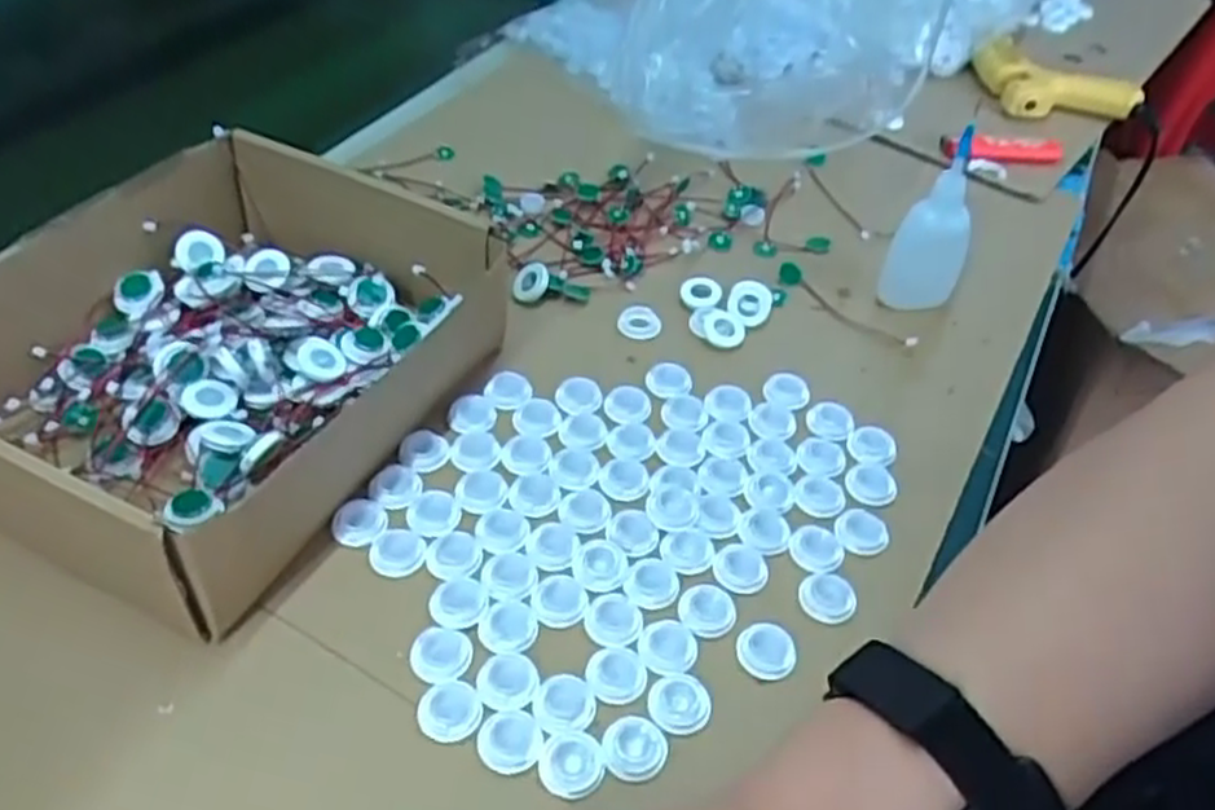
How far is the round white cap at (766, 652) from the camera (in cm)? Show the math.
Edges: (735, 652), (797, 652)
Actual size ≈ 2.4 cm
Size in pixels = 797 − 735 = 62 px
Focal length ≈ 970 px
Distance = focal length × actual size ÷ size in pixels = 970 × 2.4 ÷ 62 = 37.5 cm
